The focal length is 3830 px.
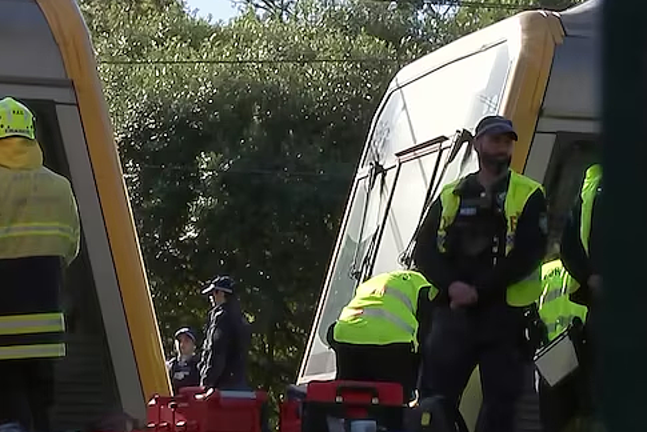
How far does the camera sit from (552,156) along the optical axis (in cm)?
1867

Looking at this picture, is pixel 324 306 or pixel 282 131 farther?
pixel 282 131

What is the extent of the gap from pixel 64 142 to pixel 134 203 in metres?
49.4

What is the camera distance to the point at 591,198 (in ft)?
43.4

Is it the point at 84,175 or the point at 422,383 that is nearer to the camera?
the point at 422,383

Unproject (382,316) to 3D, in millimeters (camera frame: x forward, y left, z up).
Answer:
(15757, -241, -414)

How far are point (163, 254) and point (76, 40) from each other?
49634mm

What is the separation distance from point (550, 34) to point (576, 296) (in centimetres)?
485

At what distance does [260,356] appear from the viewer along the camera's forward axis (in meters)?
67.3

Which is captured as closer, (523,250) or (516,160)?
(523,250)

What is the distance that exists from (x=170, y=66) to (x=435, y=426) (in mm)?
65080

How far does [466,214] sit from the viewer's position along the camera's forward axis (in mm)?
13932

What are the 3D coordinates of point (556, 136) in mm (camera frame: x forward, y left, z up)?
(18547, -1129, 384)

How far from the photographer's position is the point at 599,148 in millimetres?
1759

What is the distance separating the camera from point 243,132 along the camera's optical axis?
234ft

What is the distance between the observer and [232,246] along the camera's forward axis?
67.3 m

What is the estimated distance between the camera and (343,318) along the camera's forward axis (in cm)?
1603

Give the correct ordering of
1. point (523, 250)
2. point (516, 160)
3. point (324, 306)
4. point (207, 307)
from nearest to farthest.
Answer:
point (523, 250) < point (516, 160) < point (324, 306) < point (207, 307)

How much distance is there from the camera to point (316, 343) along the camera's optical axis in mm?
23498

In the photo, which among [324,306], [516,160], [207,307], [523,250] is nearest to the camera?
[523,250]

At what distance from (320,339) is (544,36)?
508cm

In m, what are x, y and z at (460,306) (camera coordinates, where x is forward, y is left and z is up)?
(13.63, -0.49, -0.32)

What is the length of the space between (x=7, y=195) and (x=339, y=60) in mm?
61671
